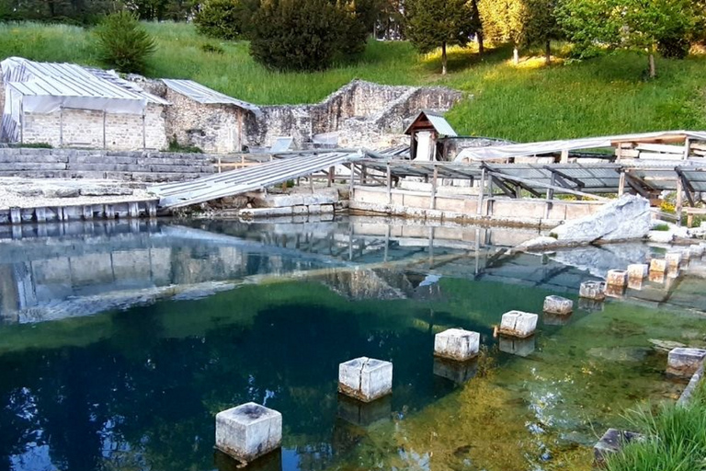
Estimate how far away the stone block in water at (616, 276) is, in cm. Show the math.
Edges: (606, 278), (627, 278)
True size ≈ 35.8 cm
Size in the image = 627 − 606 = 21 px
Focal length ≈ 580 px
Depth = focal length × true size ÷ size in the image = 580 × 35.8 ÷ 21 = 988.8 cm
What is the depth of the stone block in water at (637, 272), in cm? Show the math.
Edges: (627, 270), (648, 270)
True size ≈ 37.3 cm
Size in the image = 648 − 627 = 21 px
Depth = focal length × true size ÷ size in the image = 580 × 37.3 ÷ 21 = 1030.2 cm
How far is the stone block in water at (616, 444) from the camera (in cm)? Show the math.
Edges: (595, 461), (639, 433)
True size ≈ 34.2 cm
Size in the image = √((639 − 595)² + (461 − 433)²) = 52 px
Depth = focal length × true size ÷ size in the image = 580 × 34.2 ÷ 52 = 381.5 cm
